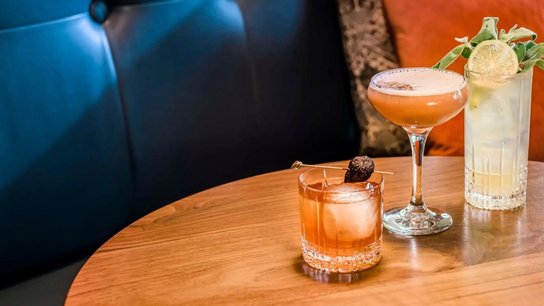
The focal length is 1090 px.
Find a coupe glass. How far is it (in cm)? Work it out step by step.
Pixel: (417, 120)
Opposite edges: (416, 234), (419, 68)
Apparent span = sqrt((419 - 416)^2 + (234 - 68)^2) = 166 px
Real span: about 17.0 cm
Depth = focal length * real span / apparent span = 1090 * 17.0 / 166 = 111.6 cm
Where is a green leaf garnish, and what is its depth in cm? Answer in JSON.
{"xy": [521, 48], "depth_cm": 114.5}
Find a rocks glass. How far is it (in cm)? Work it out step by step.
Pixel: (340, 220)
Opposite edges: (329, 165), (350, 271)
Apparent span = sqrt((350 - 329)^2 + (271 - 165)^2) = 108 px
Real span: about 10.3 cm
Depth = focal length * real span / apparent span = 1090 * 10.3 / 108 = 104.0 cm
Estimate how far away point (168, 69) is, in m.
1.461
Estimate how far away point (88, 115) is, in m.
1.387
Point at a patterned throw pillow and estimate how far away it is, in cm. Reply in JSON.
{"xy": [374, 23], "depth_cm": 156.4}
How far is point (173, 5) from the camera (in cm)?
146.2
